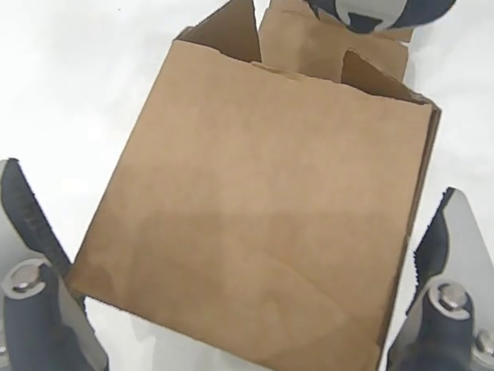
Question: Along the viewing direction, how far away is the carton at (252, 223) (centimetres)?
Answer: 9.9 centimetres.

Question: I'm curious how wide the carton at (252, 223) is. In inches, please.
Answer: 3.2 inches.

